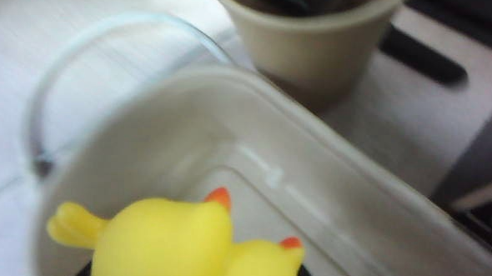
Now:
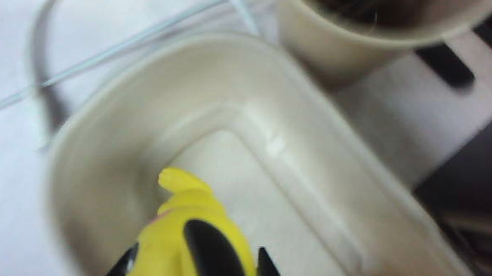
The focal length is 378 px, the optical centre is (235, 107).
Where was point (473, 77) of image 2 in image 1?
[464, 72]
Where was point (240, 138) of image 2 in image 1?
[237, 177]
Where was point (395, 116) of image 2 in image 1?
[393, 125]
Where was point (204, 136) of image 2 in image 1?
[201, 181]
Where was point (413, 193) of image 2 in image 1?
[433, 202]
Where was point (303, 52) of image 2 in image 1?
[273, 71]
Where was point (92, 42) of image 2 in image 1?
[86, 113]
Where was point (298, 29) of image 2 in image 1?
[258, 44]
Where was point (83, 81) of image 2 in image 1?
hidden
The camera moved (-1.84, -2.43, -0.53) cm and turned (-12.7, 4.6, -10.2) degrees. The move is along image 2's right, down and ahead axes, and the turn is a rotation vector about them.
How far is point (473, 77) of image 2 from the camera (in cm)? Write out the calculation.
In image 1: (464, 72)
Lens distortion: small
With the camera's turn undone = (464, 72) rotated by (12.7, -4.6, 10.2) degrees = (441, 27)
Disparity in y = 27 − 77 = -50 px
Pixels from centre = 27 − 107 = -80 px
Depth = (focal length × move down − pixels from centre × move ahead) / disparity = (378 × (-2.43) − (-80) × (-0.53)) / (-50) = (-918.54 − 42.4) / (-50) = -960.94 / (-50) = 19.2 cm
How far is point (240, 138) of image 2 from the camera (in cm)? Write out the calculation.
In image 1: (237, 177)
Lens distortion: small
With the camera's turn undone = (237, 177) rotated by (12.7, -4.6, 10.2) degrees = (202, 89)
Disparity in y = 89 − 138 = -49 px
Pixels from centre = 89 − 107 = -18 px
Depth = (focal length × move down − pixels from centre × move ahead) / disparity = (378 × (-2.43) − (-18) × (-0.53)) / (-49) = (-918.54 − 9.54) / (-49) = -928.08 / (-49) = 18.9 cm
